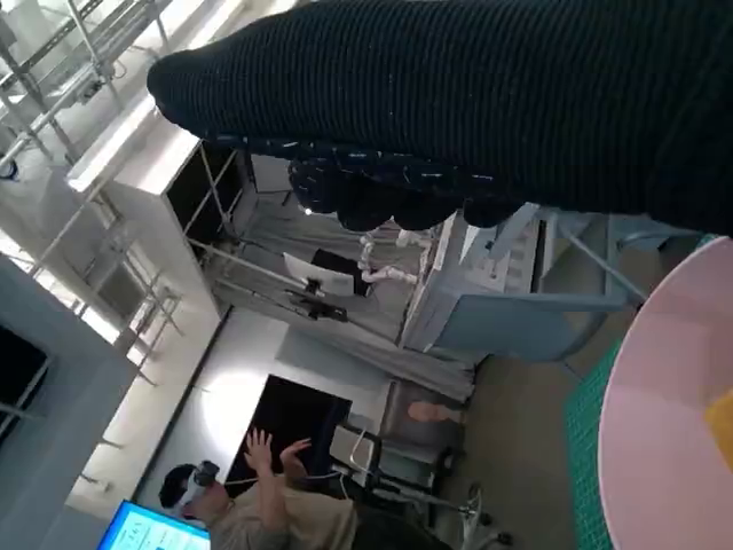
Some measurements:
point (272, 59) z-depth - 8 centimeters
point (433, 149) z-depth - 7 centimeters
point (652, 363) z-depth - 25 centimeters
point (663, 525) z-depth - 22 centimeters
point (477, 147) z-depth - 7 centimeters
point (408, 125) z-depth - 7 centimeters
distance from point (663, 525) to point (652, 363) - 8 centimeters
